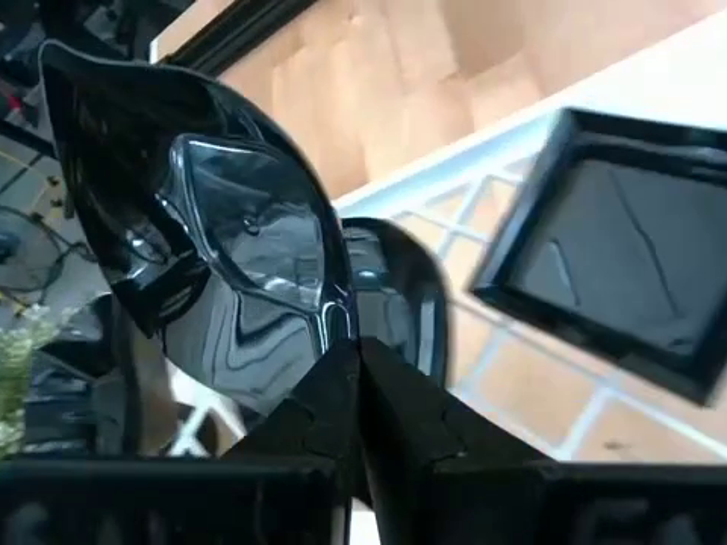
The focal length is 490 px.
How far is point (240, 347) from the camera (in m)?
0.14
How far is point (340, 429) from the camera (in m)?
0.07
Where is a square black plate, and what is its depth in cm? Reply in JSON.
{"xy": [635, 256], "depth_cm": 13.4}
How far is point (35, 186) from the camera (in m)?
3.13
